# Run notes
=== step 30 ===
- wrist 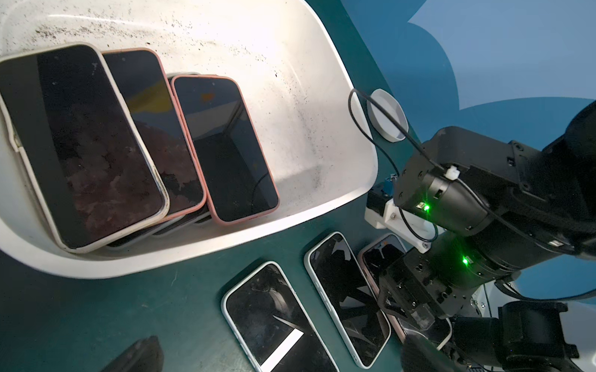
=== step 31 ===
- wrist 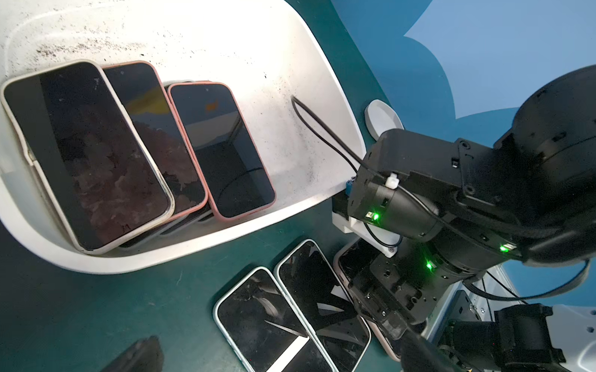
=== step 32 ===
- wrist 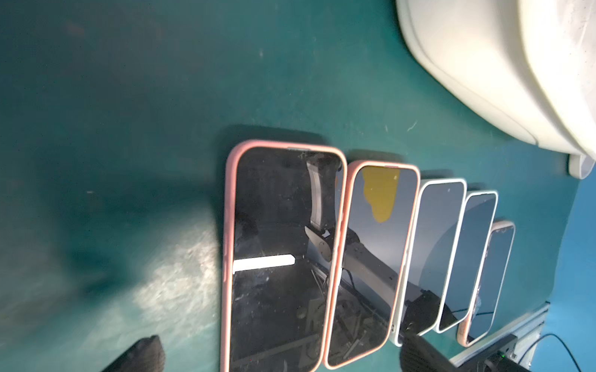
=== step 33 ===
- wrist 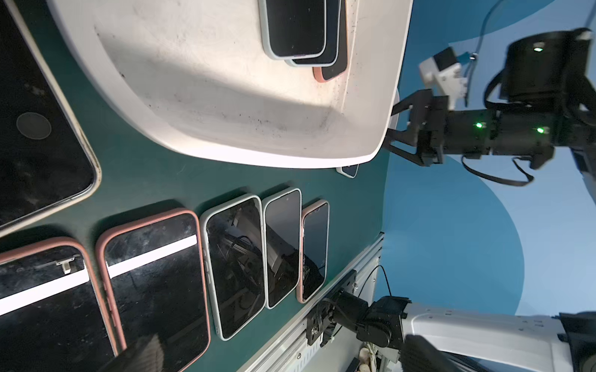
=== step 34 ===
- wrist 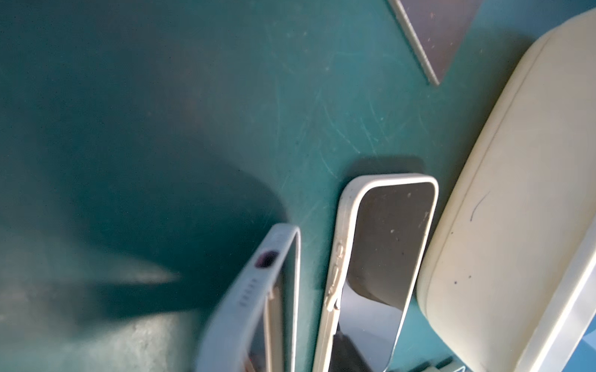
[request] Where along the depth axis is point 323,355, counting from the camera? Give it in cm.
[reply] About 14.6 centimeters.
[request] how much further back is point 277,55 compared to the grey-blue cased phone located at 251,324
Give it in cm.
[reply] About 2.8 centimeters.
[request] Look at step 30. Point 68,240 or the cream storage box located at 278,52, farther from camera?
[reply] The cream storage box located at 278,52.
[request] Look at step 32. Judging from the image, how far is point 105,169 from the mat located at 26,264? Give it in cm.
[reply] About 4.3 centimeters.
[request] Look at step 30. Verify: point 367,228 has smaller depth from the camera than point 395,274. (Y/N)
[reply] N.
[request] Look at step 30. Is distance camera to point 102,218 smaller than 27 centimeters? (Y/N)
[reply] Y.
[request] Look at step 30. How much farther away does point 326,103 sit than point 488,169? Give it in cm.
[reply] About 18.8 centimeters.
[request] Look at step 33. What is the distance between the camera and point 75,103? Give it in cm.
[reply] About 13.8 centimeters.
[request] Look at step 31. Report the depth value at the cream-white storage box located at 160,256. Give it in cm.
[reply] About 16.0 centimeters.
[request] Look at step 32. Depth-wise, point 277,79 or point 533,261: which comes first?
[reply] Point 277,79.
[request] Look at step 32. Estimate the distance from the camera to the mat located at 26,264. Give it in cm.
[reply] About 8.8 centimeters.
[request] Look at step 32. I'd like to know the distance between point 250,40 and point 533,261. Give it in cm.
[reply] About 56.9 centimeters.
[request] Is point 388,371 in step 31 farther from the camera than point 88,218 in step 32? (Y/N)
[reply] Y.
